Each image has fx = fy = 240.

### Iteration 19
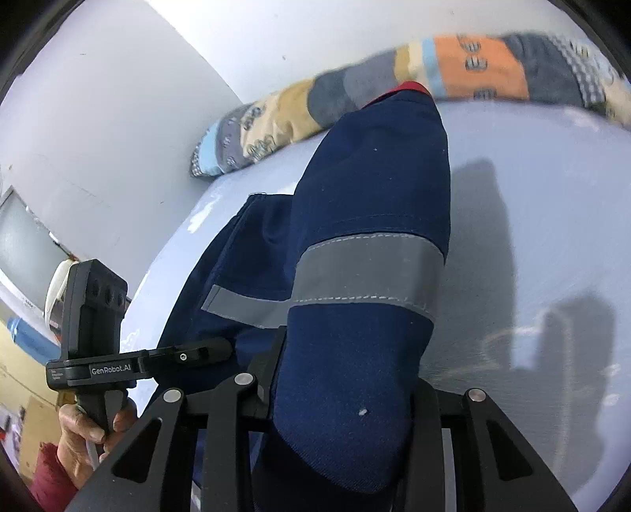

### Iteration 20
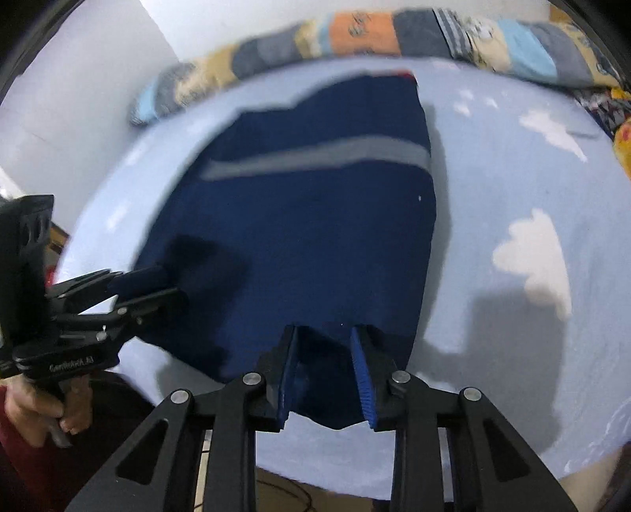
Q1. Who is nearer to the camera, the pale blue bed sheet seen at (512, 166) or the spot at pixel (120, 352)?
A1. the pale blue bed sheet seen at (512, 166)

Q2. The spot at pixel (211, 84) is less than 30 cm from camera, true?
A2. no

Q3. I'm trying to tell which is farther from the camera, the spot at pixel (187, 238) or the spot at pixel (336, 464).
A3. the spot at pixel (187, 238)

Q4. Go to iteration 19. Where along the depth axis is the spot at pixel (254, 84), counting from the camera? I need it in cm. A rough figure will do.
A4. approx. 89 cm

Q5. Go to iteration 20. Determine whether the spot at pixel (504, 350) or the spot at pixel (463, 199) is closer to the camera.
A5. the spot at pixel (504, 350)

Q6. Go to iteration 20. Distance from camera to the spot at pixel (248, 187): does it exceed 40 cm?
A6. no

